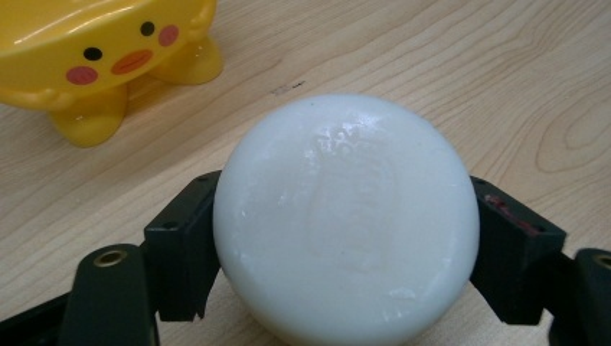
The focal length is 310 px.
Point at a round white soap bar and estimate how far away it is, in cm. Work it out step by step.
Location: (346, 225)
Edge pixels: (213, 220), (477, 220)
Apparent size = 477 − 213 = 264 px
Physical size ≈ 6.2 cm
Depth = focal length × physical size ÷ apparent size = 310 × 6.2 ÷ 264 = 7.3 cm
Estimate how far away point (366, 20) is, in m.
0.19
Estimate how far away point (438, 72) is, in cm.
17.2
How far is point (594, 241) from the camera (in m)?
0.13
